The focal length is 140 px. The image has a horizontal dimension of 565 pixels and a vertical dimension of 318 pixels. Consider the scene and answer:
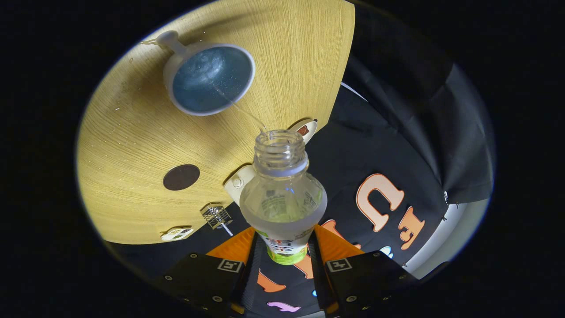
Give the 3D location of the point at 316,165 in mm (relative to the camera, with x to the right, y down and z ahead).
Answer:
(148, 6, 692)

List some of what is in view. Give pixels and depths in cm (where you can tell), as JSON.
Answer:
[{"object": "table", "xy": [282, 66], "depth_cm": 23.6}, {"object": "coaster", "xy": [182, 176], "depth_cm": 30.4}, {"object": "cup", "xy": [211, 79]}, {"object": "tilted bottle", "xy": [282, 194], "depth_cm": 8.5}]

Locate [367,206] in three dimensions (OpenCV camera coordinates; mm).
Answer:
(404, 238, 612)

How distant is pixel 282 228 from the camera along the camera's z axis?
0.271ft

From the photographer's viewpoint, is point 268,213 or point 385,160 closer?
point 268,213

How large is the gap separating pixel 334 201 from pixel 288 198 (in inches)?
24.12

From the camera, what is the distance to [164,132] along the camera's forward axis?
0.180 m

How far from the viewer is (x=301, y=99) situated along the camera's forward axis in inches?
15.39

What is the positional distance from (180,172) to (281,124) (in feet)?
1.124

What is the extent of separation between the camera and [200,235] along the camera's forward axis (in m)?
0.586

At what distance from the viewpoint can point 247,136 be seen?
380 millimetres

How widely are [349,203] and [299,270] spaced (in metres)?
0.460

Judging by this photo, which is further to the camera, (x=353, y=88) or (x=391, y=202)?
(x=353, y=88)

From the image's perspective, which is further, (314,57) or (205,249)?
(205,249)

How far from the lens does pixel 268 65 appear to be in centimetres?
21.3

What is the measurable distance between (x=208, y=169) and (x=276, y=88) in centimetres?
30.8

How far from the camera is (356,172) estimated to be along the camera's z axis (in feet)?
2.208

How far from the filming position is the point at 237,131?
0.332m
